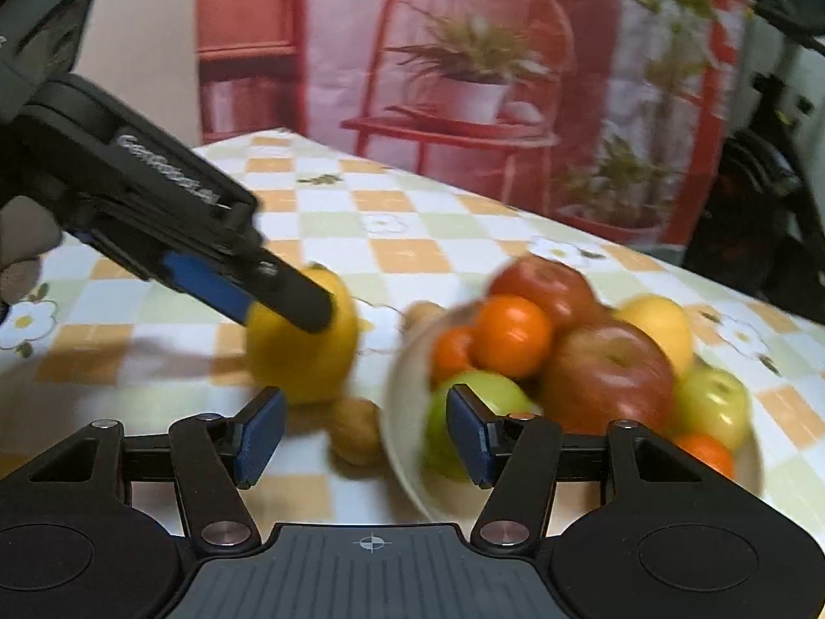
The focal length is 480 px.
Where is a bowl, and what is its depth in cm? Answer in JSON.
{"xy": [442, 500], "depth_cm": 17.4}
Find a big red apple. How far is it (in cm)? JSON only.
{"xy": [608, 371], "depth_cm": 16.3}
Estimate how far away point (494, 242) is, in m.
0.390
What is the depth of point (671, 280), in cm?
35.6
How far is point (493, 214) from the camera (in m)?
0.446
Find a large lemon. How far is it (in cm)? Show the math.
Location: (309, 365)
Edge pixels: (245, 336), (358, 333)
Apparent size = sqrt((358 - 245)^2 + (336 - 333)^2) = 113 px
True size: about 5.0 cm
Distance = focal length * true size / apparent size = 480 * 5.0 / 113 = 21.2 cm
